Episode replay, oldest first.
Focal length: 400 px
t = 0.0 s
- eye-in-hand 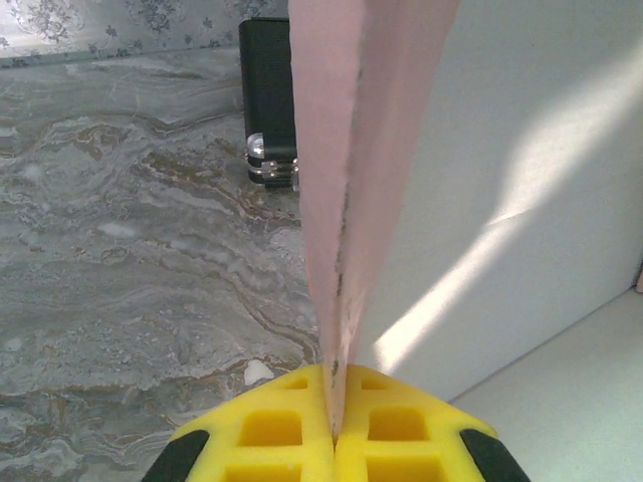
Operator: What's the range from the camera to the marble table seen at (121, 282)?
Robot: 322 millimeters
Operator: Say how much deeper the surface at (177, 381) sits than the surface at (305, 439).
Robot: 225 millimeters
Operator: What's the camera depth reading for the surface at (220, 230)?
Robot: 359 millimeters
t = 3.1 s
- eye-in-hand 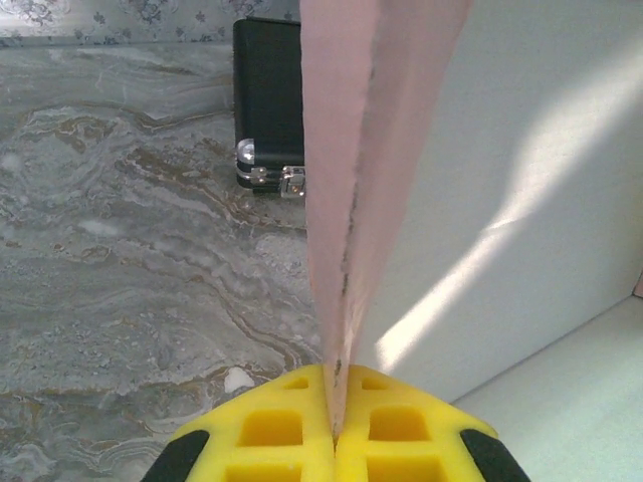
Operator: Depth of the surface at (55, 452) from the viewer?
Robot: 254 millimeters
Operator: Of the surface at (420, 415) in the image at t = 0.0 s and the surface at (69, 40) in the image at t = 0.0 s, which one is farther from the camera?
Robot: The surface at (69, 40) in the image at t = 0.0 s
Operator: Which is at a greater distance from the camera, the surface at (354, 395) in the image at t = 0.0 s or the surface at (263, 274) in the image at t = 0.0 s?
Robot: The surface at (263, 274) in the image at t = 0.0 s
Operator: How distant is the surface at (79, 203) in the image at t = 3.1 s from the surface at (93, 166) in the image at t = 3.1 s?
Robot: 45 millimeters
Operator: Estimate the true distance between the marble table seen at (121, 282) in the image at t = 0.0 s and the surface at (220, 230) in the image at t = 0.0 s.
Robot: 92 millimeters
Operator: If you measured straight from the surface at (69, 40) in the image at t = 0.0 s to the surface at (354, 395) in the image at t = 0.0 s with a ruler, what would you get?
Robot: 571 millimeters
